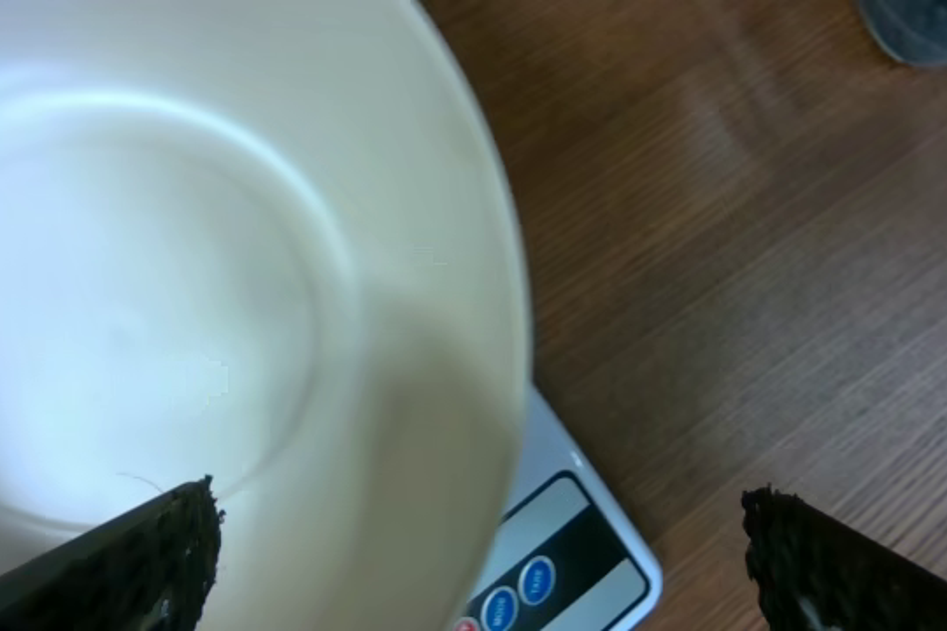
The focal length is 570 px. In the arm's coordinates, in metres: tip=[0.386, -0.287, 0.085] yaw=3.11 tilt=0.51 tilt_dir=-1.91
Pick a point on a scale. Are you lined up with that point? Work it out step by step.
Scale: pixel (570, 579)
Spot straight below the gripper: (471, 481)
Offset right in the image ≈ 0.038 m
Offset up in the image ≈ -0.046 m
Image right, in the arm's axes = (cos(yaw), sin(yaw)) = (cos(3.11), sin(3.11)) = (-1.000, 0.032)
Image up, in the arm's axes = (-sin(yaw), cos(yaw)) = (-0.032, -1.000)
Move = offset right × image right + offset up × image up = 0.038 × (-1.000, 0.032) + (-0.046) × (-0.032, -1.000) = (-0.037, 0.047) m
Goal = tip + move = (0.386, -0.287) + (-0.037, 0.047) = (0.349, -0.240) m
Length of the move = √((-0.037)² + 0.047²) = 0.060 m
Lined up (within 0.02 m)? 0.060 ≥ 0.02, so no
